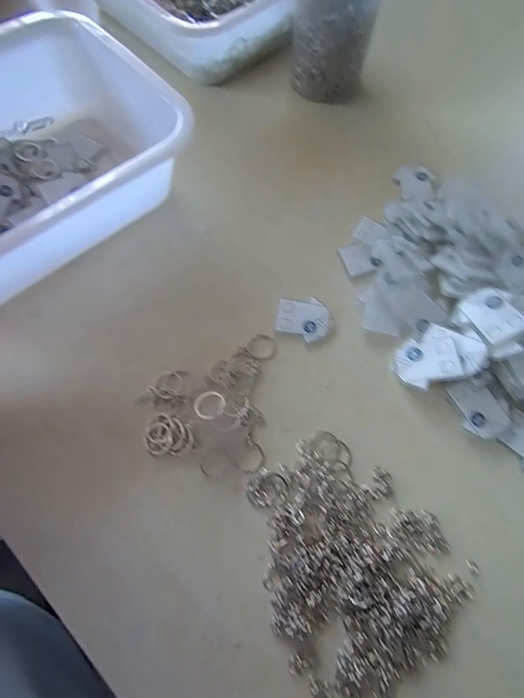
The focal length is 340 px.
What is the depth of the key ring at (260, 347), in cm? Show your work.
Edge pixels: (244, 347), (276, 347)
True size ~ 2.9 cm
Size in the image = 276 - 244 = 32 px
Distance = focal length * true size / size in the image = 340 * 2.9 / 32 = 30.8 cm
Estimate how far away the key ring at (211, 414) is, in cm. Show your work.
Edge pixels: (193, 405), (226, 405)
True size ~ 2.8 cm
Size in the image = 226 - 193 = 33 px
Distance = focal length * true size / size in the image = 340 * 2.8 / 33 = 28.8 cm
